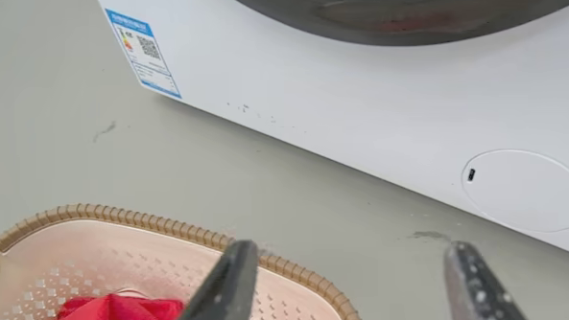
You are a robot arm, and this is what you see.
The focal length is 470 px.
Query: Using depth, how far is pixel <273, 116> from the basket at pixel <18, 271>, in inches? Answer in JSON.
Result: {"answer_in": 12}
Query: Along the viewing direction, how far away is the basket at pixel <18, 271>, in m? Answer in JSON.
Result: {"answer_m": 0.38}
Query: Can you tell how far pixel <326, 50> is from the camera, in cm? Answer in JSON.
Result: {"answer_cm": 43}
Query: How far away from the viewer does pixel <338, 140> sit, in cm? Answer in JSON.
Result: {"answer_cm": 52}
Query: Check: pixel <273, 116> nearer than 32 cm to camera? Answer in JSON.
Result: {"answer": false}
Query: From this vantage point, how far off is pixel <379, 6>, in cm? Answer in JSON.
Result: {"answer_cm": 31}
